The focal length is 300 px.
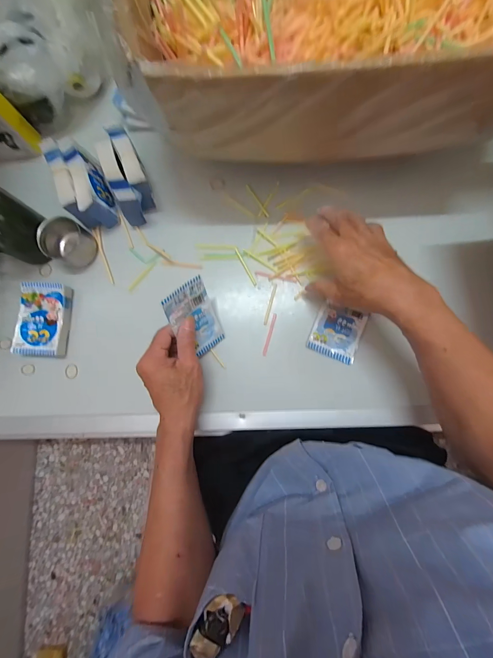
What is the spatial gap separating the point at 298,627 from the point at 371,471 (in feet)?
0.525

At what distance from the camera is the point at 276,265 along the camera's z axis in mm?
450

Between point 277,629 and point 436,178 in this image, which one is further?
point 436,178

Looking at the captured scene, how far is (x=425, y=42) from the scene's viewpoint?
27.6 cm

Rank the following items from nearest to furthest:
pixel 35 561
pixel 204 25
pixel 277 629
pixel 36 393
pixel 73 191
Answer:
pixel 277 629, pixel 204 25, pixel 73 191, pixel 36 393, pixel 35 561

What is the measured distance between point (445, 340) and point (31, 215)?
0.528 m

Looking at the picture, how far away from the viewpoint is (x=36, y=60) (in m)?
0.401

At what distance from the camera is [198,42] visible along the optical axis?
29.0 centimetres

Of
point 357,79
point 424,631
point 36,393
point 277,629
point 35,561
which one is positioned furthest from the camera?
point 35,561

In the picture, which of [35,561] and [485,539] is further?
[35,561]

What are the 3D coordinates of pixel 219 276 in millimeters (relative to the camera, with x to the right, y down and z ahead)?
(-42, -80, 457)

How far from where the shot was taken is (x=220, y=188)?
18.56 inches

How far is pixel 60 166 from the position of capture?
404 millimetres

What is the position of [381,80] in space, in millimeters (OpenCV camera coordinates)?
(115, -213, 259)

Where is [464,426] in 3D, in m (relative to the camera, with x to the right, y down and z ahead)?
(0.217, 0.097, 0.303)

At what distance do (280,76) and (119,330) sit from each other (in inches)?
15.19

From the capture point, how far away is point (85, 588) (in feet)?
3.482

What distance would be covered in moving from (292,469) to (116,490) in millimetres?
988

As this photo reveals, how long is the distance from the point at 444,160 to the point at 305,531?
504mm

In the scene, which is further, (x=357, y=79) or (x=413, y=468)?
(x=413, y=468)

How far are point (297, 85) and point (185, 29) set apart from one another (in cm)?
12.9

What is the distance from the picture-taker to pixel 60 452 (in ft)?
3.608

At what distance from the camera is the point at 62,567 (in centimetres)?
106.2
